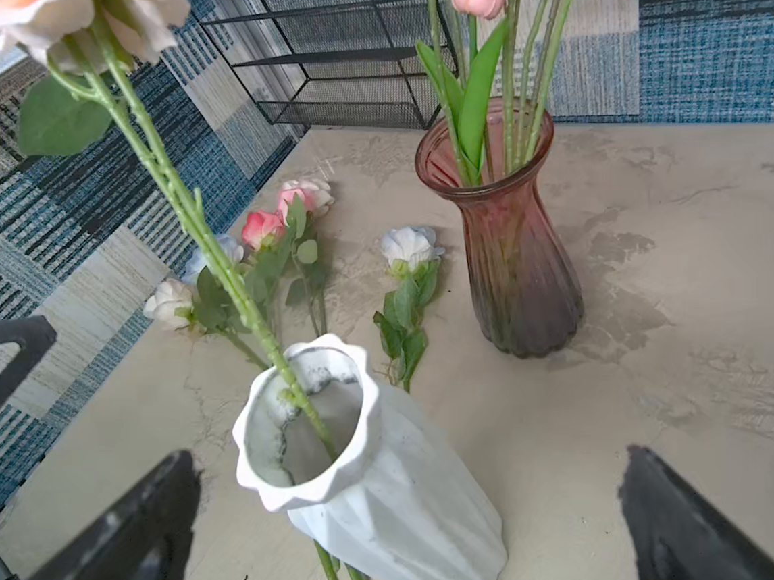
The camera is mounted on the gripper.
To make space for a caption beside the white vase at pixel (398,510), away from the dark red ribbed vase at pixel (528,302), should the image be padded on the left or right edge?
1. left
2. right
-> 1
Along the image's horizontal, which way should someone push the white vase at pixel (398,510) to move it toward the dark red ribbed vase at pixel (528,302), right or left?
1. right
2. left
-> 1
